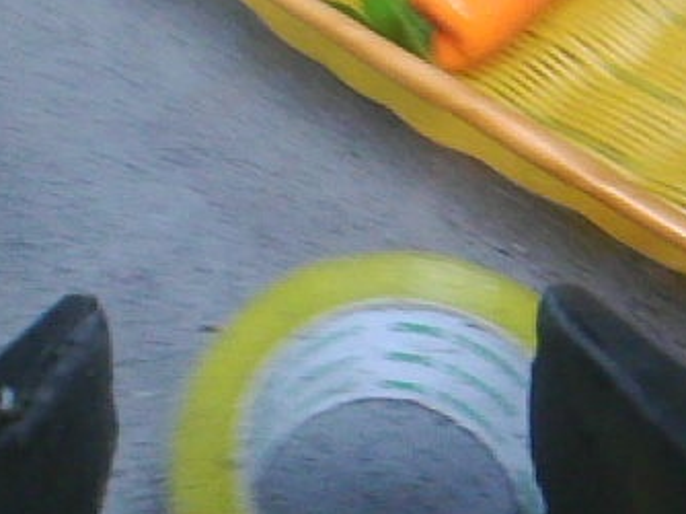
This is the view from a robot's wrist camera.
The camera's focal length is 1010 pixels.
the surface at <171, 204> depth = 0.339 m
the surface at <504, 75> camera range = 0.378 m
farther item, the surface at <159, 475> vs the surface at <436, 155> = the surface at <436, 155>
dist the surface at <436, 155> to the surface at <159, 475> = 0.147 m
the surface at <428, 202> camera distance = 0.348 m
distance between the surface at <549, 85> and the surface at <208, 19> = 0.136 m
